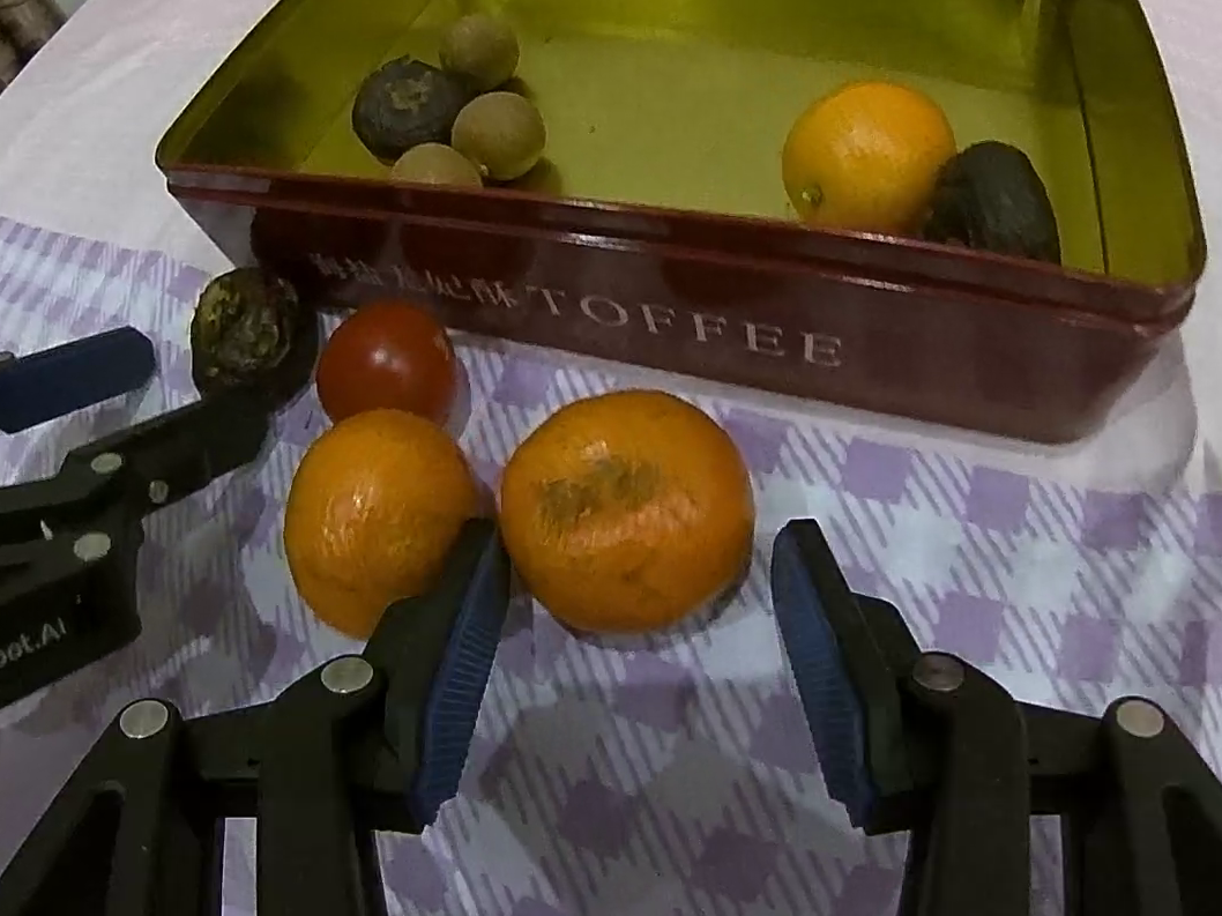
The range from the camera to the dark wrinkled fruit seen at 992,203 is 12 centimeters.
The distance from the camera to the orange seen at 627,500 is 10 centimeters.
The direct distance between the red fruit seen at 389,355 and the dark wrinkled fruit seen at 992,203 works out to 12 centimeters.
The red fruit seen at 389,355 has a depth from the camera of 14 centimeters.
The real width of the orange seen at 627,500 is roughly 4 centimeters.
